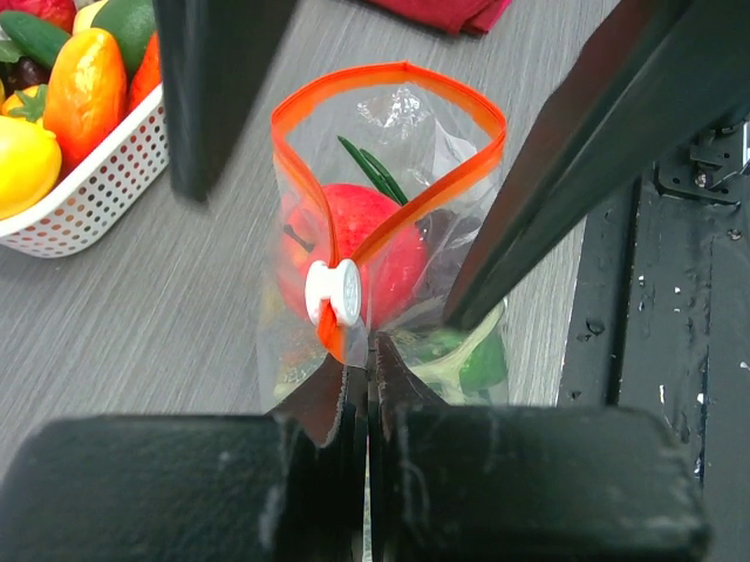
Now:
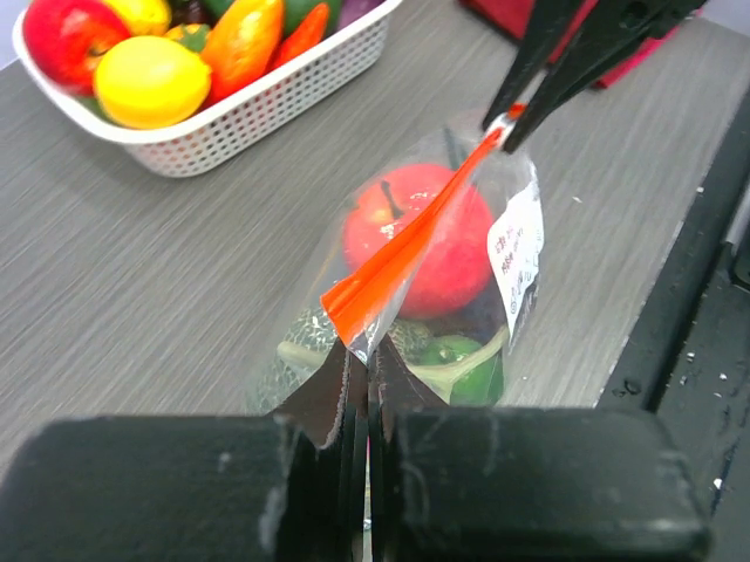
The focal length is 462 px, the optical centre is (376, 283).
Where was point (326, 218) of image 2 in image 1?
[239, 251]
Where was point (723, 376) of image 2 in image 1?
[677, 289]
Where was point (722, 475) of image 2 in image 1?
[703, 389]
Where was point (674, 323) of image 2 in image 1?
[617, 251]
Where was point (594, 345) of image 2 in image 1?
[546, 298]
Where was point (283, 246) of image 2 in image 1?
[202, 294]
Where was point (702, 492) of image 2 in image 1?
[688, 412]
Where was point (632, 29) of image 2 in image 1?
moved
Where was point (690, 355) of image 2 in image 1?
[641, 278]
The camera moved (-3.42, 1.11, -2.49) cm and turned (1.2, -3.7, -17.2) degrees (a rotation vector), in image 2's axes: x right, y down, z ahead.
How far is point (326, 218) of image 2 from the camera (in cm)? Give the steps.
Same point in image 1: (239, 251)
Lens distortion: small
Without the rotation = (239, 251) rotated by (-1.2, 3.7, 17.2) degrees = (284, 227)
Shift in x = 284 − 326 = -42 px
Pixels from centre = 284 − 376 = -92 px
Depth = (focal length × move right − pixels from centre × move ahead) / shift = (462 × (-3.42) − (-92) × (-2.49)) / (-42) = (-1580.04 − 229.08) / (-42) = -1809.12 / (-42) = 43.1 cm
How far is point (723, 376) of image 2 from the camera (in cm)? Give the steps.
Same point in image 1: (677, 289)
Lens distortion: small
Without the rotation = (677, 289) rotated by (-1.2, 3.7, 17.2) degrees = (704, 397)
Shift in y = 397 − 376 = 21 px
Pixels from centre = 397 − 283 = 114 px
Depth = (focal length × move down − pixels from centre × move ahead) / shift = (462 × 1.11 − 114 × (-2.49)) / 21 = (512.82 − (-283.86)) / 21 = 796.68 / 21 = 37.9 cm
